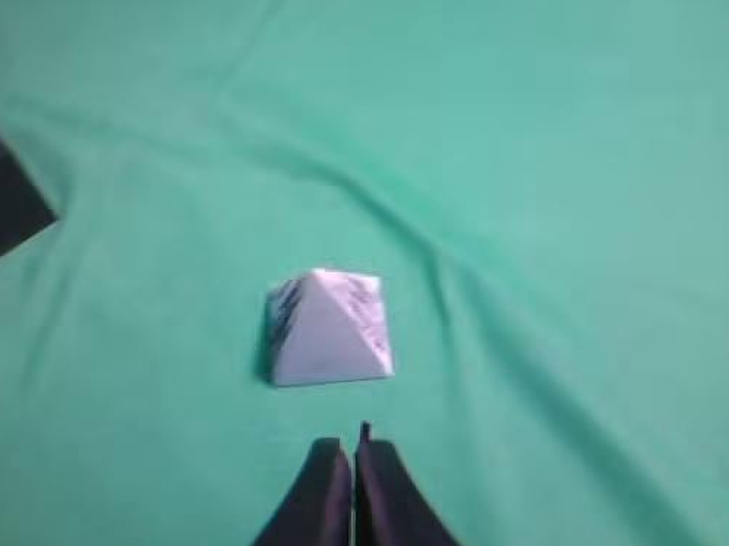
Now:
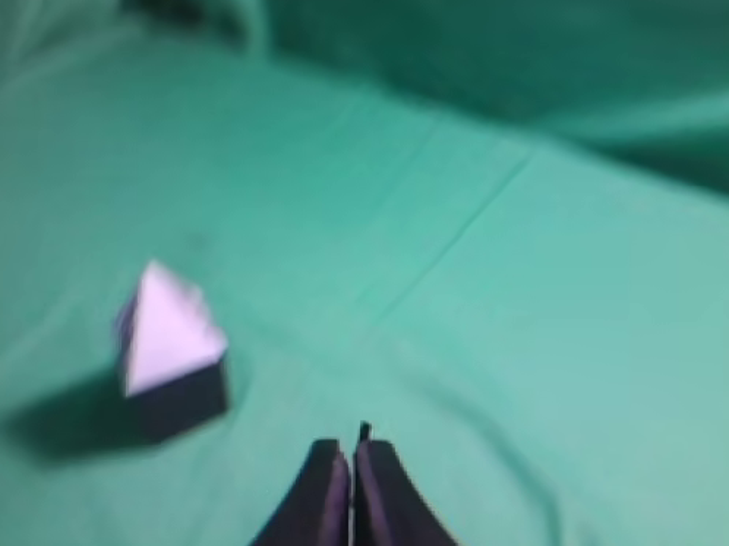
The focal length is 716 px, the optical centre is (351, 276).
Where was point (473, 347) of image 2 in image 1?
[333, 112]
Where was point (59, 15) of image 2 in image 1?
out of view
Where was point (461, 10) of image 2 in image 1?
out of view
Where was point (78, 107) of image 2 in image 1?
out of view
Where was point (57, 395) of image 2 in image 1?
out of view
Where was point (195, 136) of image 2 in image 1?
out of view
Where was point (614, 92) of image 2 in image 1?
out of view
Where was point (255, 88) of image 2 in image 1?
out of view
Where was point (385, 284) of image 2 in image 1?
[226, 54]
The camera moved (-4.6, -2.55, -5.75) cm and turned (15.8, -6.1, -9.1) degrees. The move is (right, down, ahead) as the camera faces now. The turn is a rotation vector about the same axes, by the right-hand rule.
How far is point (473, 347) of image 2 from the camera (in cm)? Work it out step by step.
Match in image 1: (333, 112)
Lens distortion: small
Without the rotation = (333, 112) rotated by (-15.8, 6.1, 9.1) degrees = (419, 317)
Parallax in x = 419 - 473 = -54 px
Pixels from centre = 419 - 351 = 68 px
Depth = (focal length * move right - pixels from centre * move ahead) / parallax = (716 * (-4.6) - 68 * (-5.75)) / (-54) = (-3293.6 - (-391)) / (-54) = -2902.6 / (-54) = 53.8 cm
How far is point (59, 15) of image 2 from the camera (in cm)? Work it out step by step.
Match in image 1: out of view, so can't triangulate
Depth ~ 93.3 cm
